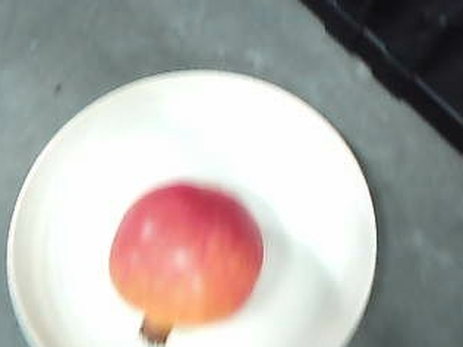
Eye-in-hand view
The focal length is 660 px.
1. Distance between the pomegranate at (188, 256) and the white plate at (315, 174) please
Measure in inches. Just the number.
4.4
2. How broad is the pomegranate, in inches? Just the number.
3.1
3. What's the z-distance of the pomegranate from the camera, in inches? Just the number.
12.1
